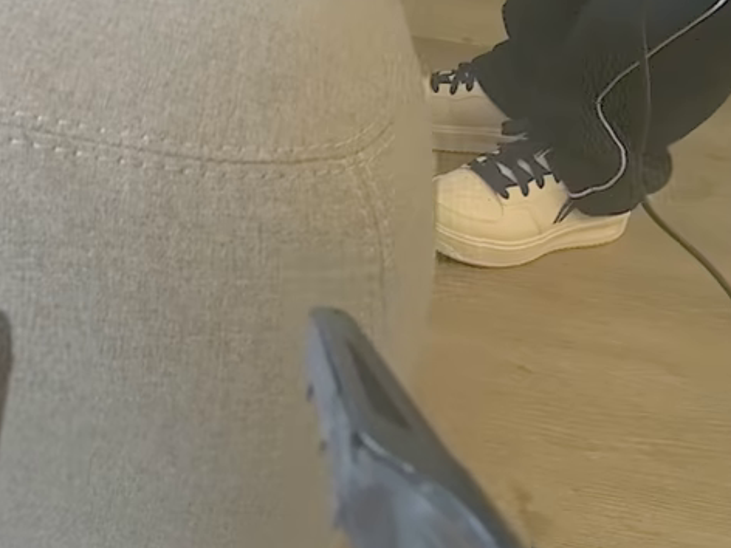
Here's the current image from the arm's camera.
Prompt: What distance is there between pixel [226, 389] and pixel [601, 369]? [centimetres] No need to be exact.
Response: 59 centimeters

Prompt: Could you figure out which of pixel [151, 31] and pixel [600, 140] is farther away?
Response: Pixel [600, 140]

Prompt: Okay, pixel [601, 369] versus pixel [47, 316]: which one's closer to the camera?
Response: Pixel [47, 316]

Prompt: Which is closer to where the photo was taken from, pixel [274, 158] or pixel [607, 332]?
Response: Pixel [274, 158]

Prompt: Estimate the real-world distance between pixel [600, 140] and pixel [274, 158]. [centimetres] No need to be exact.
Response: 63 centimeters

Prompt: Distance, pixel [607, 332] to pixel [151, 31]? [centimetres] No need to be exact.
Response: 67 centimeters

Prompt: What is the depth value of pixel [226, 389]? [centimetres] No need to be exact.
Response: 26 centimeters

